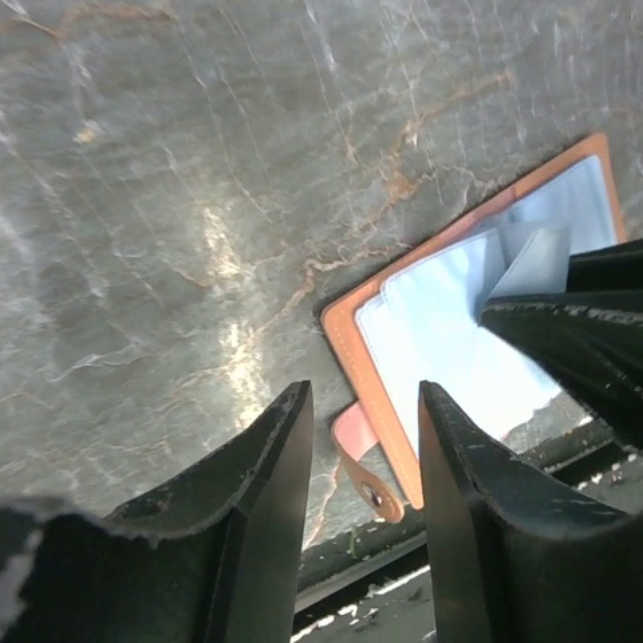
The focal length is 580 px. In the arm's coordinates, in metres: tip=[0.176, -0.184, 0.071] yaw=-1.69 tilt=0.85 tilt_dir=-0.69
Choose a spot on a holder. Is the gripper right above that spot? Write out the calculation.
Holder: pixel (425, 335)
Going straight down, the gripper lands at: (271, 346)
Offset right in the picture ≈ 0.061 m
Offset up in the picture ≈ -0.002 m
Picture right, in the arm's axes = (cos(yaw), sin(yaw)) = (cos(-1.69), sin(-1.69)) = (-0.119, -0.993)
Picture up, in the arm's axes = (-sin(yaw), cos(yaw)) = (0.993, -0.119)
Move = offset right × picture right + offset up × picture up = 0.061 × (-0.119, -0.993) + (-0.002) × (0.993, -0.119) = (-0.009, -0.060) m
Target = tip + move = (0.176, -0.184) + (-0.009, -0.060) = (0.167, -0.244) m
Length of the move = √((-0.009)² + (-0.060)²) = 0.061 m
Lined up (within 0.02 m)? 0.061 ≥ 0.02, so no
